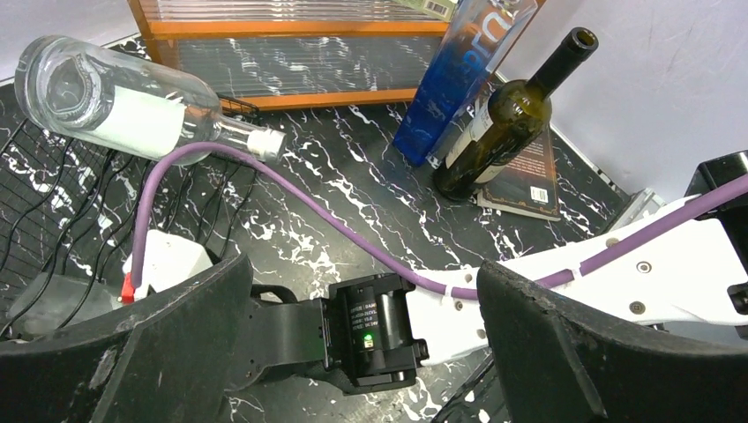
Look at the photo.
### I want a half-size crop that includes the labelled bottle located at x=123, y=106. Which half do I discard, right or left?
right

### Measuring the blue bottle located at x=450, y=79's sideways offset from the gripper along the camera's left-to-right axis, is it negative or positive?
positive

### Would pushing the labelled bottle located at x=123, y=106 to the left, as seen from the camera, move it toward the blue bottle located at x=450, y=79?
no

